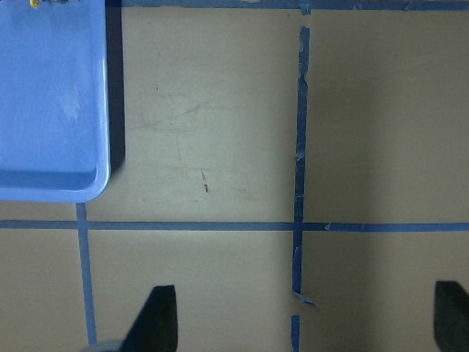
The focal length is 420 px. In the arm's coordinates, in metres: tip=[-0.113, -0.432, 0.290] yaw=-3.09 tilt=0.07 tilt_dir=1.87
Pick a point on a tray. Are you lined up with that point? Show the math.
Tray: at (56, 122)
Going straight down, the gripper lands at: (278, 145)
Error right in the picture ≈ -0.232 m
Error up in the picture ≈ 0.032 m
Picture right, in the arm's axes = (cos(yaw), sin(yaw)) = (cos(-3.09), sin(-3.09)) = (-0.999, -0.052)
Picture up, in the arm's axes = (-sin(yaw), cos(yaw)) = (0.052, -0.999)
Move = error right × picture right + error up × picture up = -0.232 × (-0.999, -0.052) + 0.032 × (0.052, -0.999) = (0.233, -0.020) m
Target = tip + move = (-0.113, -0.432) + (0.233, -0.020) = (0.120, -0.452) m
Distance to move = √(0.233² + (-0.020)²) = 0.234 m
Lined up (within 0.02 m)? 0.234 ≥ 0.02, so no
